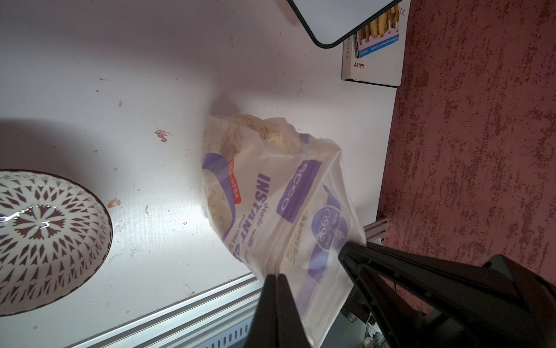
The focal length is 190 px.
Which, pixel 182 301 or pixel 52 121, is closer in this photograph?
pixel 52 121

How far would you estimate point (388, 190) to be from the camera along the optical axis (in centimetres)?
64.6

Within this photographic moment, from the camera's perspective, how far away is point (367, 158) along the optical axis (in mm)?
522

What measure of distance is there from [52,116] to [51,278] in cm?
14.6

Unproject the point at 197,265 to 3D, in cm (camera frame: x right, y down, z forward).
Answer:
(-12.3, 13.5, 30.5)

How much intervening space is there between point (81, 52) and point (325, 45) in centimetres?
29.2

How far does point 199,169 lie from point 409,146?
602 mm

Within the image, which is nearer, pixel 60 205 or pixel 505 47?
pixel 60 205

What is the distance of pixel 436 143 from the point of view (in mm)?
532

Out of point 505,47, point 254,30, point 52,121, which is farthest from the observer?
point 505,47

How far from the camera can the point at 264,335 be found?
0.061m

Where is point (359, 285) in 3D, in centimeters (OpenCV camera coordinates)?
(5.9, 7.4, 13.7)

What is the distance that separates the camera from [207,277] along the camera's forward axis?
320 millimetres

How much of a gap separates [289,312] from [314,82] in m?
0.371

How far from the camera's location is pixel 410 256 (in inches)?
4.80

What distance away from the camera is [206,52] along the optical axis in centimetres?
25.7

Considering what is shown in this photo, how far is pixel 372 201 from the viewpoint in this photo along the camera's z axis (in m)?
0.580

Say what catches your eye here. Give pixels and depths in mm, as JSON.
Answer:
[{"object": "pouch", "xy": [271, 195], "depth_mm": 128}]
